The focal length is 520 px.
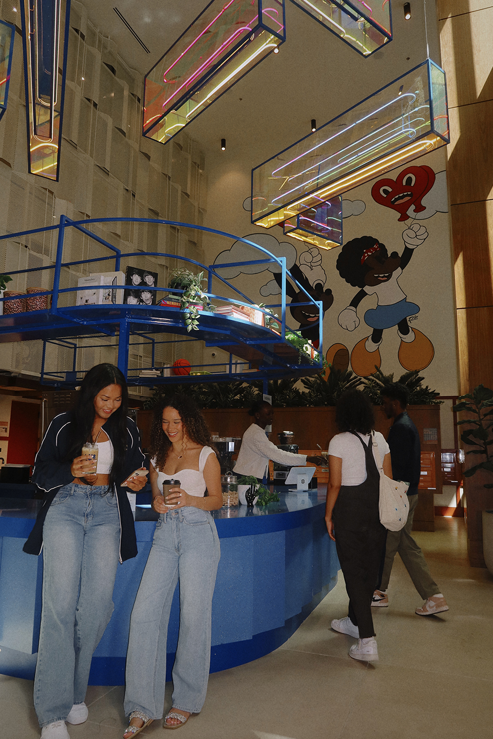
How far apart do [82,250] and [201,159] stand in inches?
258

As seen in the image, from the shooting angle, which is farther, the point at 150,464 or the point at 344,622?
the point at 344,622

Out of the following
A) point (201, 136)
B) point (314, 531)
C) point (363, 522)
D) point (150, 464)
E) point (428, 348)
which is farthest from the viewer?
point (201, 136)

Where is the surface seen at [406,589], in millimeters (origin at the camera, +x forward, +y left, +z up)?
(5137, -1599, -2192)

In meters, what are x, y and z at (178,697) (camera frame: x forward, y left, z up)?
(2.59, 0.34, -1.65)

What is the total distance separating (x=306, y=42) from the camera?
1152 centimetres

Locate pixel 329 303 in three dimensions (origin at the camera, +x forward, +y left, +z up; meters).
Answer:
(13.54, -2.19, 1.75)

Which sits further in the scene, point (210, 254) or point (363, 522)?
point (210, 254)

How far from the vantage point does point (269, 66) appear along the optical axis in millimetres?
12203

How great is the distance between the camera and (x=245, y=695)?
9.44 ft

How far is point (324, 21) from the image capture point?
199 inches

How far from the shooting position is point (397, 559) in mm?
6691

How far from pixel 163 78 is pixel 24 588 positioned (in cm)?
556

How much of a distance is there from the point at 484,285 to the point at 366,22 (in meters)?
3.26

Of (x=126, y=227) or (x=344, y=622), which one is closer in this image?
(x=344, y=622)

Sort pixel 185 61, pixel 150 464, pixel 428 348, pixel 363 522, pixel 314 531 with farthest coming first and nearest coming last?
pixel 428 348, pixel 185 61, pixel 314 531, pixel 363 522, pixel 150 464

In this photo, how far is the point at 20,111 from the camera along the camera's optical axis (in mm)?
9508

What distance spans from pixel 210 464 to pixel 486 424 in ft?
15.3

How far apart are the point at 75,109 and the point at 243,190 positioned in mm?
5673

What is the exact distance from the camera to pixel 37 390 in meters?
10.8

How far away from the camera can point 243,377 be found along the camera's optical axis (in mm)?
7289

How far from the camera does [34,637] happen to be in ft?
9.57

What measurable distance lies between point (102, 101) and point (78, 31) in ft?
4.59
